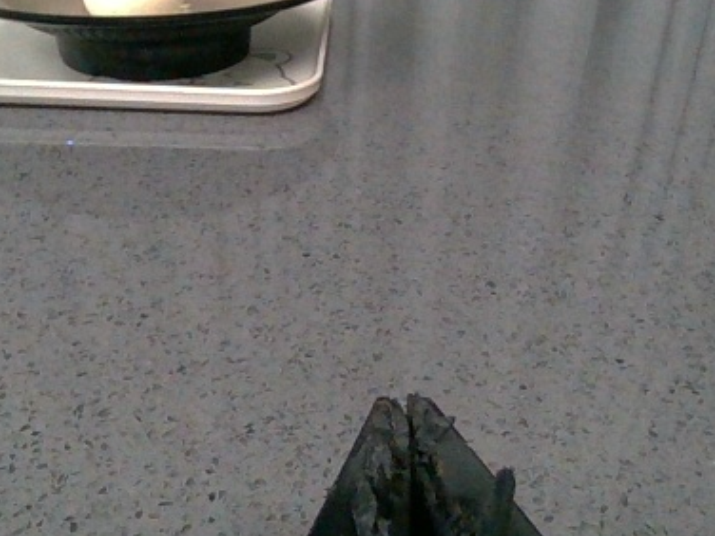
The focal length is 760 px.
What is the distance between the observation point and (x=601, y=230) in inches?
11.58

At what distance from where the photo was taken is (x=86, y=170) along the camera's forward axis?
0.321 metres

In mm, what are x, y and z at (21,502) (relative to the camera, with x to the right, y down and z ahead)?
(-77, 54, 172)

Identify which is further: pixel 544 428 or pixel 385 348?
pixel 385 348

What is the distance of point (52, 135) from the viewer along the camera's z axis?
1.143 ft

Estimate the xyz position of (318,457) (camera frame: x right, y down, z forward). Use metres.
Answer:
(-0.010, 0.047, 0.189)

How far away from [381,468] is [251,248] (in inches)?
7.71

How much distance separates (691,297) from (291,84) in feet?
0.772

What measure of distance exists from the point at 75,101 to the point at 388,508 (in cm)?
34.5

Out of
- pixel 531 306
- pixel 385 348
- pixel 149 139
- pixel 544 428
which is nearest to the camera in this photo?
pixel 544 428

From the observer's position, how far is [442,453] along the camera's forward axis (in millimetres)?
86

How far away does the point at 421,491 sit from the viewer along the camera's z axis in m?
0.083

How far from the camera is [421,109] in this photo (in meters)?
0.396

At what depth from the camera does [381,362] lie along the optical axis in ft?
0.726

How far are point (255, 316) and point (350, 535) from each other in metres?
0.168

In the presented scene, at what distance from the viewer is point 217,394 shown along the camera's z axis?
8.11 inches

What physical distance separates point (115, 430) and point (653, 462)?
13.6 centimetres

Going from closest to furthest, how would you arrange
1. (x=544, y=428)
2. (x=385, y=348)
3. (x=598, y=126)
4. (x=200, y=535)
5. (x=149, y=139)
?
(x=200, y=535), (x=544, y=428), (x=385, y=348), (x=149, y=139), (x=598, y=126)

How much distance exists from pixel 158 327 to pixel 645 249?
177 mm

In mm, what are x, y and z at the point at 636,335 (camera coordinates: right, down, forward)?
(86, 21, 238)

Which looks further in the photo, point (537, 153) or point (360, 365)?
point (537, 153)

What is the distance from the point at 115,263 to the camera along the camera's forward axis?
259 mm

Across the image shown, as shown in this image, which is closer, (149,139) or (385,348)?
(385,348)
